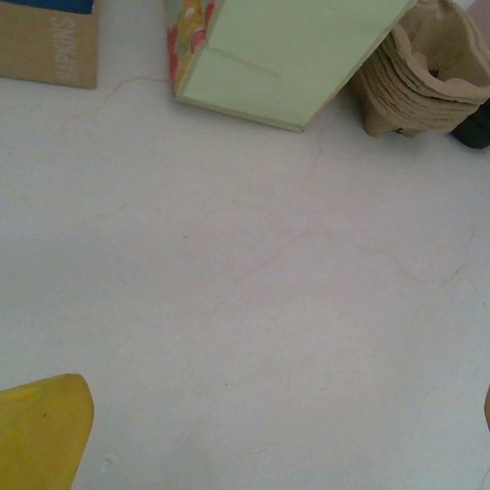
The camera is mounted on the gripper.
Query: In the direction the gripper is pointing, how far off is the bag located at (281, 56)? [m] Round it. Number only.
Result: 0.22
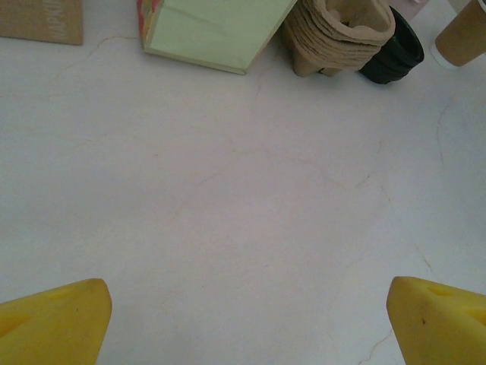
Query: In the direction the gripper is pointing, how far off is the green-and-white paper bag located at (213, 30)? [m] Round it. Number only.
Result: 0.22
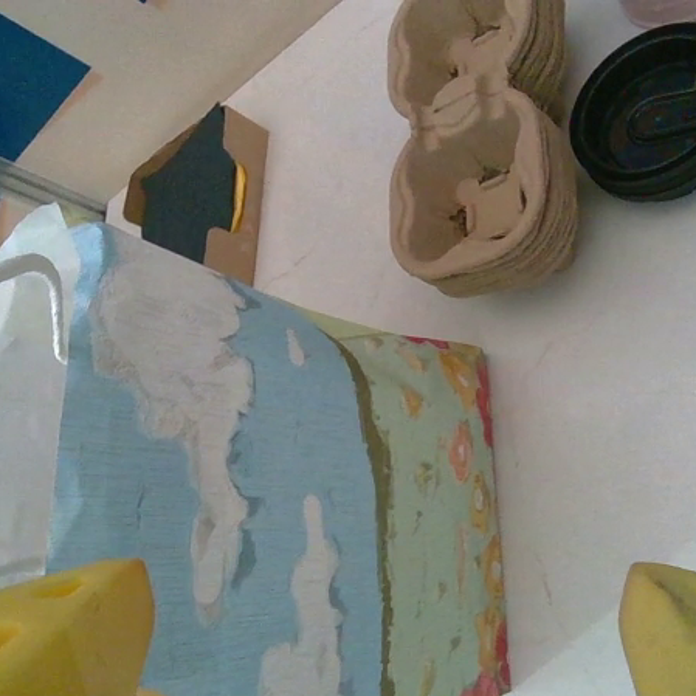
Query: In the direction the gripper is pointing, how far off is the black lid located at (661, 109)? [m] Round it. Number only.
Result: 0.30
